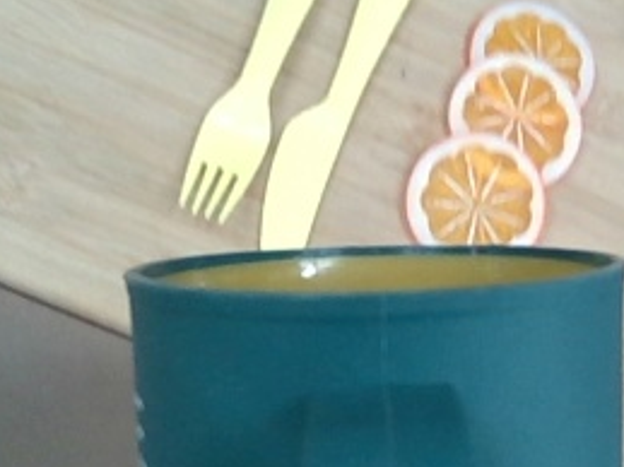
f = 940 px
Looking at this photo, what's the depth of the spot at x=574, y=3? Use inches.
The camera is separated from the spot at x=574, y=3 by 16.2 in.
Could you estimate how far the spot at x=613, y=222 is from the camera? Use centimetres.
Looking through the camera, the spot at x=613, y=222 is about 38.1 cm away.
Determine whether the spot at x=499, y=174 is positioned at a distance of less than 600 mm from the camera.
Yes
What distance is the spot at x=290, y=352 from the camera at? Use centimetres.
The distance between the lens and the spot at x=290, y=352 is 11.0 cm.
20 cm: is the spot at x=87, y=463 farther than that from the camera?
Yes
